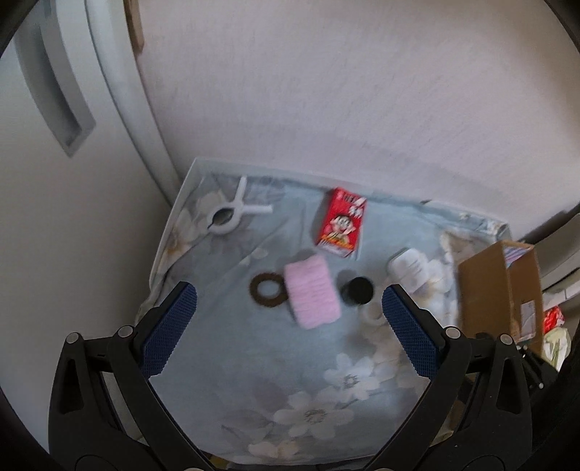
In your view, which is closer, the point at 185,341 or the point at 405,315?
the point at 405,315

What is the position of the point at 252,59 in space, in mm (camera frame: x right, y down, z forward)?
(-39, -170, 179)

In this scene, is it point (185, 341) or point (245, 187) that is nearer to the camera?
point (185, 341)

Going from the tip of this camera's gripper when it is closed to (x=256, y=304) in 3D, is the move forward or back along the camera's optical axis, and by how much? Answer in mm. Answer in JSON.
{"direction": "forward", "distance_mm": 117}

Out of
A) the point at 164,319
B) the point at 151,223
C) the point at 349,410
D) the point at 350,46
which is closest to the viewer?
the point at 164,319

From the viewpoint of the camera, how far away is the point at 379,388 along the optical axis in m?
0.209

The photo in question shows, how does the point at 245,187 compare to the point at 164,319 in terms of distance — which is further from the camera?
the point at 245,187

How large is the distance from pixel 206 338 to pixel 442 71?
387 mm

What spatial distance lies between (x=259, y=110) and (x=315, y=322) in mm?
255

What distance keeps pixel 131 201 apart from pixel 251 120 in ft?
0.636

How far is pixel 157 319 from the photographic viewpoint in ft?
0.236

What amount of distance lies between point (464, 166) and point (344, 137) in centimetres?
19.3

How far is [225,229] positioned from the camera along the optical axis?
0.944 feet

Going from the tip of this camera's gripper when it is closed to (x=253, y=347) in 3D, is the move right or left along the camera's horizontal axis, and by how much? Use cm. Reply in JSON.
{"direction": "left", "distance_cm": 4.2}

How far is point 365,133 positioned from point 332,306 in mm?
209

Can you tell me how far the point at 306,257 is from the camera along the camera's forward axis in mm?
281

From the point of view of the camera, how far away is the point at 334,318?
0.773ft

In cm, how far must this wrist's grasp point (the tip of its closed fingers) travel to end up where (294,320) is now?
13.5

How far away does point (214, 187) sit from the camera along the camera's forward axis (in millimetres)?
318

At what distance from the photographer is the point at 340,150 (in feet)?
0.925

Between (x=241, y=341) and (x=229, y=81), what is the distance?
0.957ft

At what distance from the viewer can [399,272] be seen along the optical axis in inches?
11.04

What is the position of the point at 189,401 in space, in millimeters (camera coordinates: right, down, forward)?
(-118, 202, 181)

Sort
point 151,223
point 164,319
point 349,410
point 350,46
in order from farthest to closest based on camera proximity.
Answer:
point 151,223 > point 349,410 > point 350,46 > point 164,319

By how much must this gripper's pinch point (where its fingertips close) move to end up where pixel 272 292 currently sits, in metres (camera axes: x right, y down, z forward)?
(-0.022, 0.043, 0.125)

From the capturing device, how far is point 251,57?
176 mm

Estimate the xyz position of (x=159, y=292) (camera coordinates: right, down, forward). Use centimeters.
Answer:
(-16.1, 8.0, 23.2)
